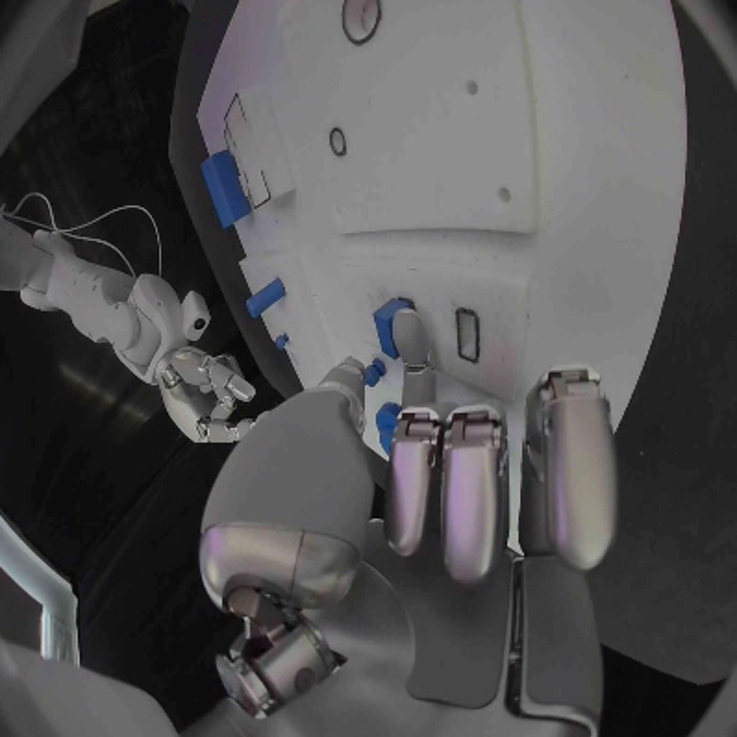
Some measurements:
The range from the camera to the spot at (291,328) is 268mm.
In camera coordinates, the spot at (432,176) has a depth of 85mm.
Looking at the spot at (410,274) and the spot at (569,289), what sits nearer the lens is the spot at (569,289).
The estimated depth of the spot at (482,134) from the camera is 64mm.
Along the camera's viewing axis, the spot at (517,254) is 83mm out.
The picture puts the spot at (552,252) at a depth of 72mm.
